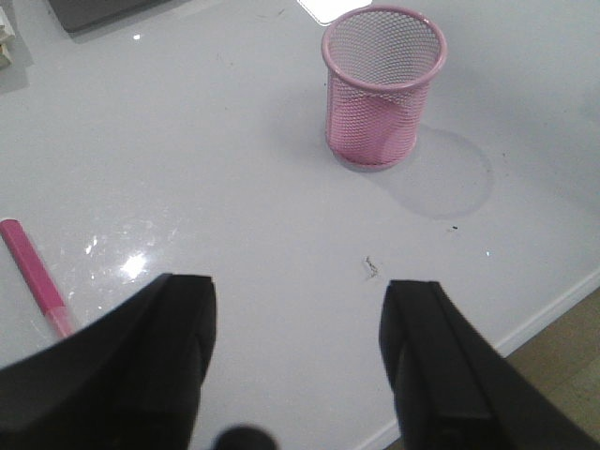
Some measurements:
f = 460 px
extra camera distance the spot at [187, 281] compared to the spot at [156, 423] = 3.6 cm
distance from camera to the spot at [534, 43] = 46.9 cm
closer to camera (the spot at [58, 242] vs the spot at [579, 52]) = the spot at [58, 242]
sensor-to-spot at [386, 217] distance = 37.3 cm
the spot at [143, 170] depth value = 40.5 cm
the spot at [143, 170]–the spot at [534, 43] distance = 40.2 cm
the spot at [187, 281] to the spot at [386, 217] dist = 27.9 cm
